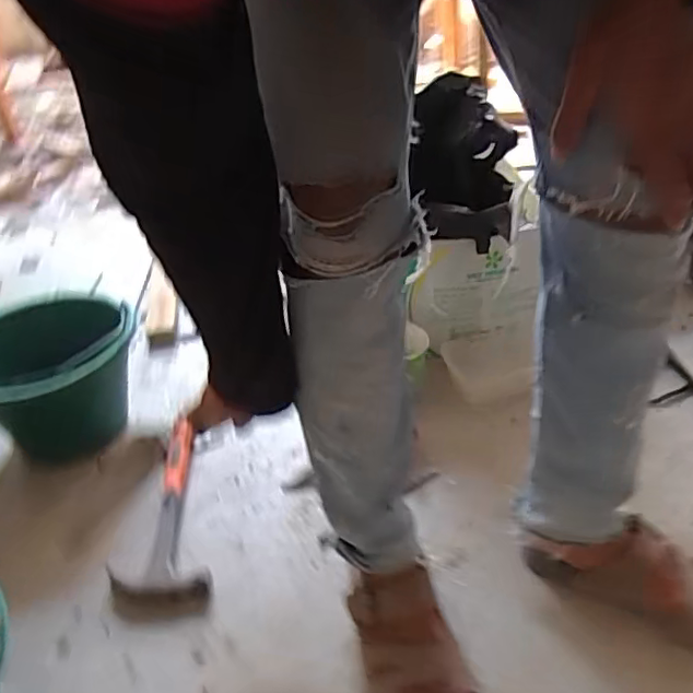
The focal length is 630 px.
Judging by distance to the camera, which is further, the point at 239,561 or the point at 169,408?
the point at 169,408

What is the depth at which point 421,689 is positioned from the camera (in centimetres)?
62.3

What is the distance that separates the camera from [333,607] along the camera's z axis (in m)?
0.730

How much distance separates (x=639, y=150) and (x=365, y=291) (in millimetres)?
228

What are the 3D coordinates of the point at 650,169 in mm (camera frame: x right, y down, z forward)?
(222, -129, 462)

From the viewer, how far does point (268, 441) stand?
98.3 cm

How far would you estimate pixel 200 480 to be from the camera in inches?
35.73

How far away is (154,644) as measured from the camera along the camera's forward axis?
2.354ft

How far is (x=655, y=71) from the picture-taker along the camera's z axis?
0.443 metres

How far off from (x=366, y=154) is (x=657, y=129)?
0.687ft

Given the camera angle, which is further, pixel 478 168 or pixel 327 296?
pixel 478 168

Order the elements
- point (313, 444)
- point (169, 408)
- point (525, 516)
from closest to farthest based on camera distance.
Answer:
point (313, 444) < point (525, 516) < point (169, 408)

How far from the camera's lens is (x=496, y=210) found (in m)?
0.935

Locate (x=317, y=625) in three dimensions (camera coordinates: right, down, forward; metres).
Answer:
(-0.033, 0.314, 0.711)

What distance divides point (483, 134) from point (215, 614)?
2.512ft

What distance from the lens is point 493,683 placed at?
0.675 metres

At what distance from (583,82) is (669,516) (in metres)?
0.605

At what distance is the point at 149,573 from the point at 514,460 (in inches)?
20.62

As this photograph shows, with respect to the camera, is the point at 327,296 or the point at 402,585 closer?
the point at 327,296

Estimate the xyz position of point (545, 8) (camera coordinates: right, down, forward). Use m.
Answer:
(0.151, -0.256, 0.480)

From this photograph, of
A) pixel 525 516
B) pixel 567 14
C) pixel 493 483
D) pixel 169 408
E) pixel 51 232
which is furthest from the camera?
pixel 51 232

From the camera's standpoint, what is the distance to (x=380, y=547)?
656 mm

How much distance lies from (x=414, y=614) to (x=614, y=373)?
317 mm
